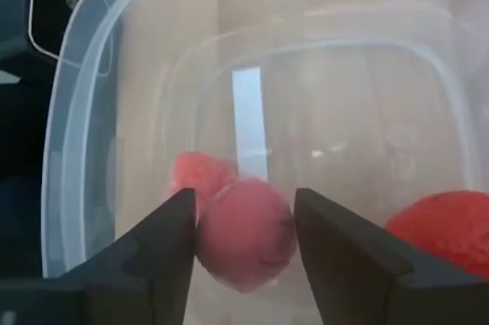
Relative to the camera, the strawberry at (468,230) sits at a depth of 8.7 cm.
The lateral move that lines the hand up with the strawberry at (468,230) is 5.2 cm to the right.
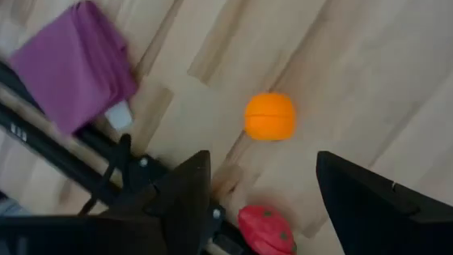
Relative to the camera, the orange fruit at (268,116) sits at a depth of 25.0 cm.
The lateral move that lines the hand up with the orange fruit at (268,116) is 1.6 cm to the right.
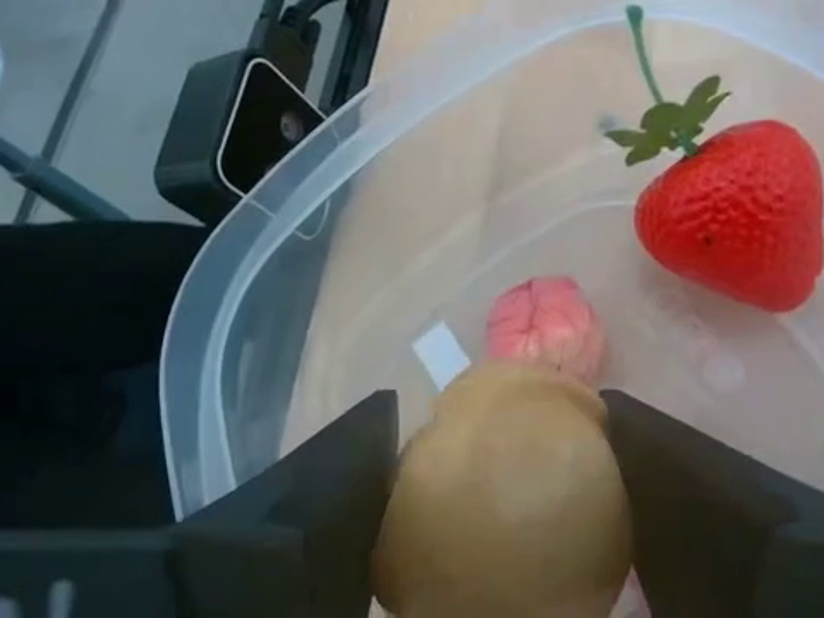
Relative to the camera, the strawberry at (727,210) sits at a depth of 11.2 cm.
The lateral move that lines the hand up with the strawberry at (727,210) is 4.5 cm to the right.
